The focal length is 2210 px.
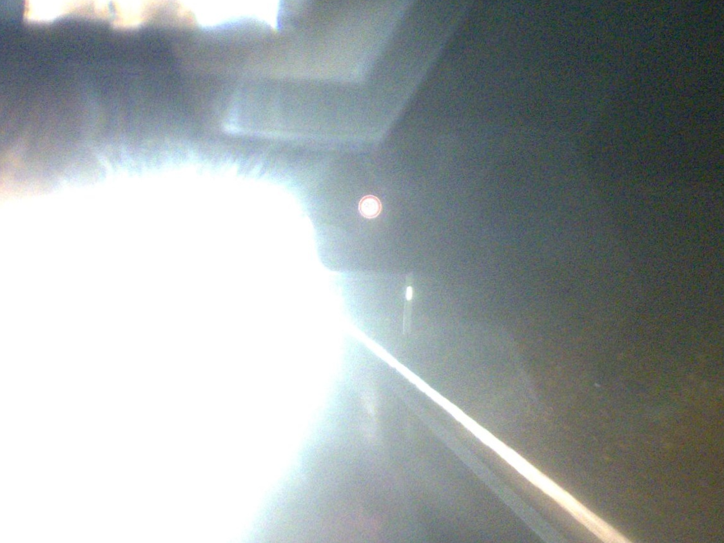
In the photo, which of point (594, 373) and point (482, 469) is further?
point (594, 373)

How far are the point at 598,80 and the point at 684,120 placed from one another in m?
7.20

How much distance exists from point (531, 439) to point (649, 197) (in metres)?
7.75

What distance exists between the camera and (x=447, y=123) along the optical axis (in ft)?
190

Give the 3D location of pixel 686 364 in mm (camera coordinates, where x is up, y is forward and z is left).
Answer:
(-657, 15772, -2306)

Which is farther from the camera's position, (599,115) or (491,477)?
(599,115)

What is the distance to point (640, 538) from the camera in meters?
11.1

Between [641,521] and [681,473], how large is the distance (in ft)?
6.82

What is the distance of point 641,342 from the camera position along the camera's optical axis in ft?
62.7

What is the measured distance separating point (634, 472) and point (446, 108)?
44112 millimetres

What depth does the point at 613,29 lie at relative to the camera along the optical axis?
3701 centimetres

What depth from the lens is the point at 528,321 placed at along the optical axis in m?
22.9

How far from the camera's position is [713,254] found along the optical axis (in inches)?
811

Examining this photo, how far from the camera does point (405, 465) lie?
57.7m

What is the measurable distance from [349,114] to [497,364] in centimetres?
3509

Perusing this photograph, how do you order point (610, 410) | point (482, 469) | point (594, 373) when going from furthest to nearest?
1. point (594, 373)
2. point (610, 410)
3. point (482, 469)

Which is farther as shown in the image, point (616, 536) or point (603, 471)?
point (603, 471)

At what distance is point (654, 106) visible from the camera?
1291 inches

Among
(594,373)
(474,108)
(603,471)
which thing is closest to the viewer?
(603,471)

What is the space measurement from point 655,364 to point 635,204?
5935mm

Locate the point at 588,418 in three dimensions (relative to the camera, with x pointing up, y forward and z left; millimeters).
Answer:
(-1143, 17321, -1770)

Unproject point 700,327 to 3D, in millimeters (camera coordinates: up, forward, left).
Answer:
(-448, 17792, -2712)

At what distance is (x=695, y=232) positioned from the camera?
847 inches
